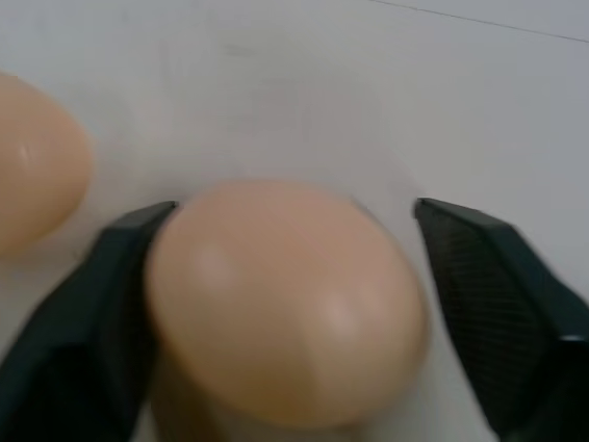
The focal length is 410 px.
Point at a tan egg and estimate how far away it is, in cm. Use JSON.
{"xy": [287, 304], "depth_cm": 6.2}
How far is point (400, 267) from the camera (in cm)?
7.1
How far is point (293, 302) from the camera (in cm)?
6.2
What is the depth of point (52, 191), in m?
0.083
